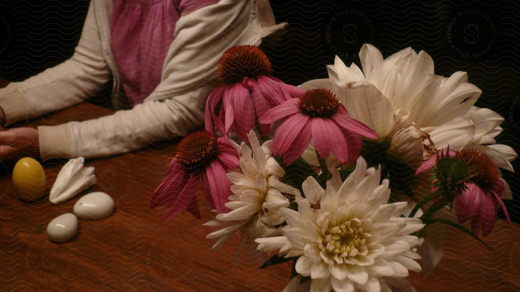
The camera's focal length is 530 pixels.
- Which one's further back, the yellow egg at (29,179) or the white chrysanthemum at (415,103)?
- The yellow egg.
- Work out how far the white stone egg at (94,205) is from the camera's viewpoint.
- ~612 mm.
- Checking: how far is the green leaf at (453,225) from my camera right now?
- ~436 mm.
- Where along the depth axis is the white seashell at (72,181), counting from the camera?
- ~618 mm.
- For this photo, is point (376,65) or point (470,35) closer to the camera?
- Point (376,65).
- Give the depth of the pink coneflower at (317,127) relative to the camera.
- ~433 mm.
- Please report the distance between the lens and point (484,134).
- ~467 mm.
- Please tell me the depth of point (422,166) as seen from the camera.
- ~444 mm.
